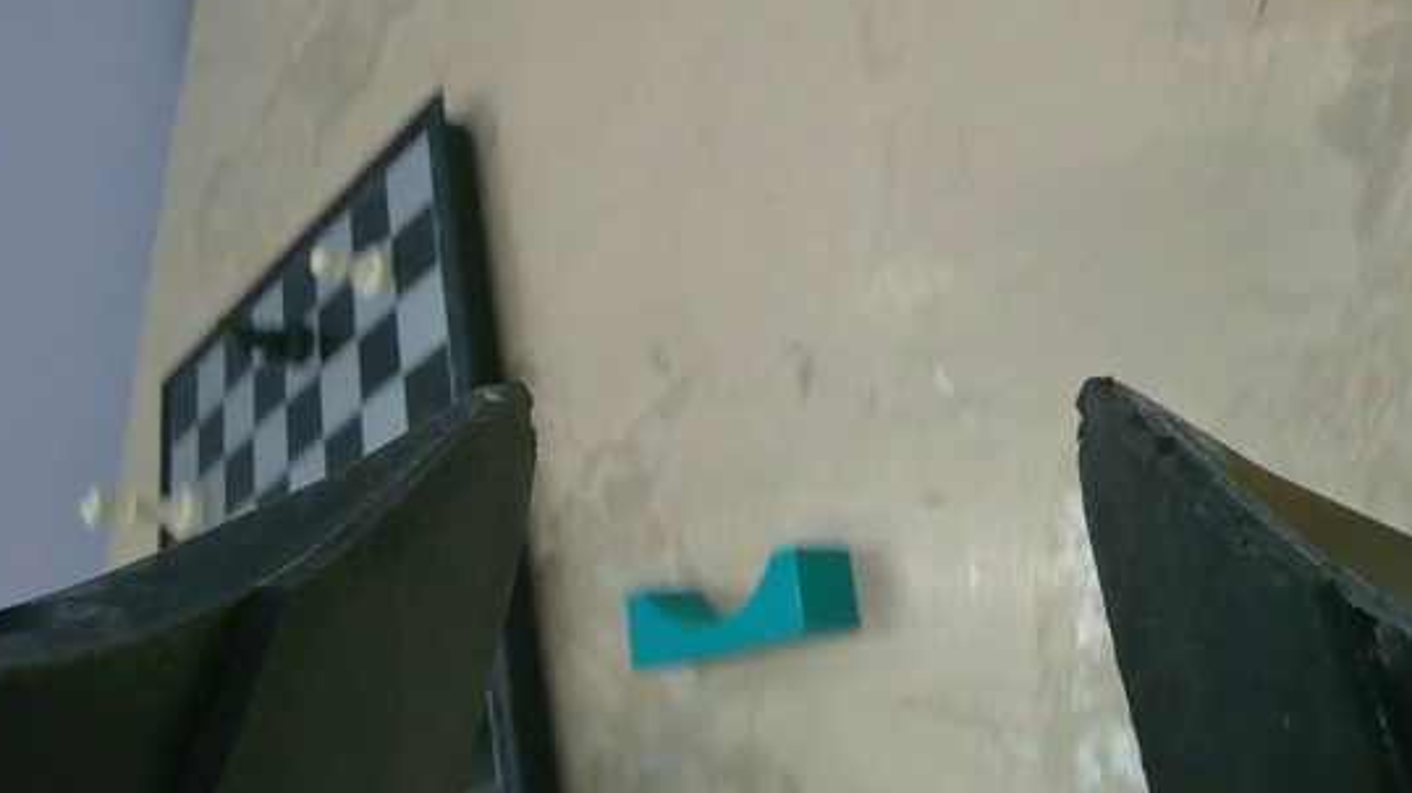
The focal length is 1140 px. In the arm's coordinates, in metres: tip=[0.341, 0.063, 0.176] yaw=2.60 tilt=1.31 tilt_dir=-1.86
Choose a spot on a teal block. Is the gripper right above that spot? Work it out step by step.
Teal block: at (797, 605)
Spot straight below the gripper: (1275, 580)
Offset right in the image ≈ -0.123 m
Offset up in the image ≈ 0.002 m
Image right, in the arm's axes = (cos(yaw), sin(yaw)) = (cos(2.60), sin(2.60)) = (-0.857, 0.516)
Image up, in the arm's axes = (-sin(yaw), cos(yaw)) = (-0.516, -0.857)
Move = offset right · image right + offset up · image up = -0.123 · (-0.857, 0.516) + 0.002 · (-0.516, -0.857) = (0.104, -0.065) m
Goal = tip + move = (0.341, 0.063) + (0.104, -0.065) = (0.445, -0.002) m
Length of the move = √(0.104² + (-0.065)²) = 0.123 m
Lined up (within 0.02 m)? 0.123 ≥ 0.02, so no
